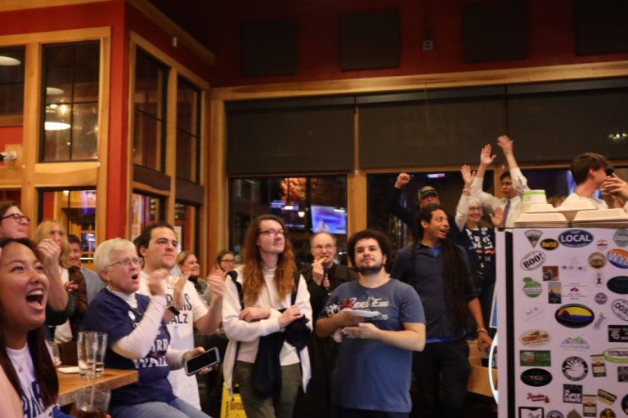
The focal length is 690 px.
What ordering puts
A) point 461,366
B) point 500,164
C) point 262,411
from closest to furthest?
1. point 262,411
2. point 461,366
3. point 500,164

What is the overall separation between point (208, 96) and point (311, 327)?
5.98 meters

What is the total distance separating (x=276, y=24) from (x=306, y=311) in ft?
20.3

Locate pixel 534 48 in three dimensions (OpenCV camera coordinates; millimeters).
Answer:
(2661, -1957, 8668)

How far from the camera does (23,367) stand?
2046 millimetres

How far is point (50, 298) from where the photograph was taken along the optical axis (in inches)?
132

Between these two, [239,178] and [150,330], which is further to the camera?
[239,178]

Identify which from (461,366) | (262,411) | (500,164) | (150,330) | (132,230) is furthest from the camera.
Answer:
(500,164)

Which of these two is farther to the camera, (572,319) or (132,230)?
(132,230)

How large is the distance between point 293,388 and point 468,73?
599 centimetres

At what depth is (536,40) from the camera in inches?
341

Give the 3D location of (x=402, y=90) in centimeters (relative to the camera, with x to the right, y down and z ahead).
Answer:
(111, -151, 886)

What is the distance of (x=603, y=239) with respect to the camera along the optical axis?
11.3 feet

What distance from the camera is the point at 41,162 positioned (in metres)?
7.20

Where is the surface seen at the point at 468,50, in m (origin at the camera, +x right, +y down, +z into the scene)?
(1.90, -1.97, 8.75)

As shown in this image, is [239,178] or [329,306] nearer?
[329,306]

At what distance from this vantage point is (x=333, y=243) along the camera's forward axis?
4800 millimetres

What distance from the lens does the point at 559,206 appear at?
365cm

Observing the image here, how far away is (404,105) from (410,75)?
40 centimetres

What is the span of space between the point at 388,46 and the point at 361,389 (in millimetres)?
6109

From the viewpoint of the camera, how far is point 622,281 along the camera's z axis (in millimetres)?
3427

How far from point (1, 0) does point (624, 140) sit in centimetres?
727

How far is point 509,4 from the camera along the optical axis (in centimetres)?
868
